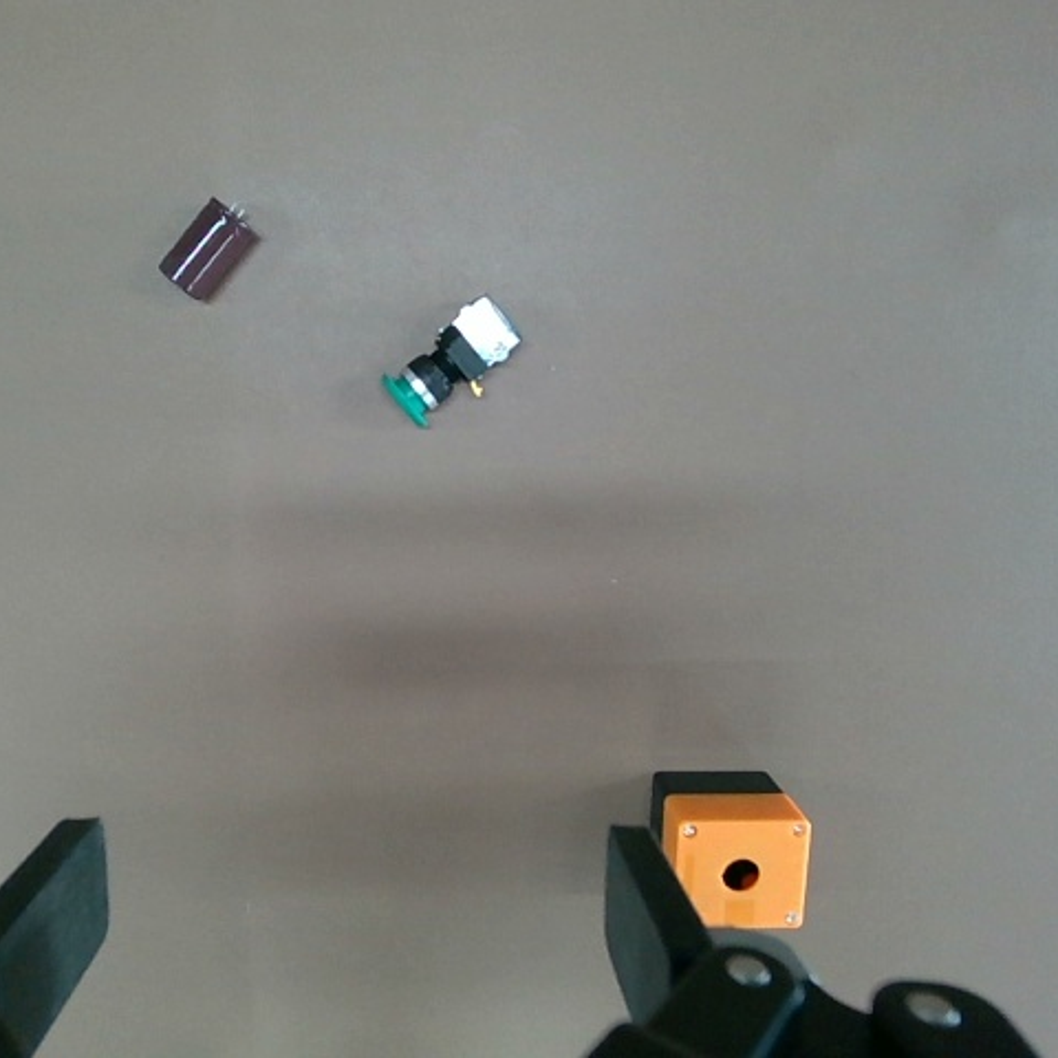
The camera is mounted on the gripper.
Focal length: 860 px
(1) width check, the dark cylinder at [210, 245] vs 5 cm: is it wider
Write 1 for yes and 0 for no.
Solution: 0
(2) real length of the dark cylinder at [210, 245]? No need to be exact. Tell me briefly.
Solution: Roughly 5 cm.
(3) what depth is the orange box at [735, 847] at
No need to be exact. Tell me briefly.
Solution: 50 cm.
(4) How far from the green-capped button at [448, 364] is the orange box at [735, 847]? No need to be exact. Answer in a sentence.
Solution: It comes to 33 cm.
